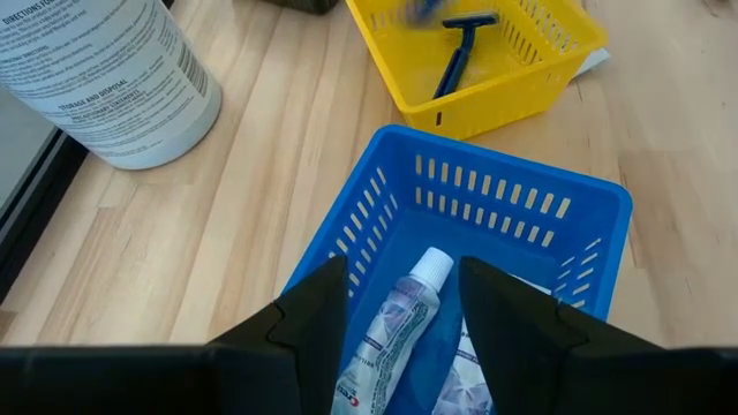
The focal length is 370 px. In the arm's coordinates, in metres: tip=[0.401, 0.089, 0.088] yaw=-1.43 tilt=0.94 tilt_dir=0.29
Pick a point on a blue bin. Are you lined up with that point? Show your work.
Blue bin: pixel (525, 213)
Spot straight below the gripper: (428, 348)
Gap right in the image ≈ 0.053 m
Gap up in the image ≈ 0.054 m
Image right, in the arm's axes = (cos(yaw), sin(yaw)) = (cos(-1.43), sin(-1.43)) = (0.140, -0.990)
Image up, in the arm's axes = (-sin(yaw), cos(yaw)) = (0.990, 0.140)
Move = gap right × image right + gap up × image up = 0.053 × (0.140, -0.990) + 0.054 × (0.990, 0.140) = (0.061, -0.045) m
Goal = tip + move = (0.401, 0.089) + (0.061, -0.045) = (0.462, 0.044) m
Distance to move = √(0.061² + (-0.045)²) = 0.076 m
Lined up (within 0.02 m)? 0.076 ≥ 0.02, so no
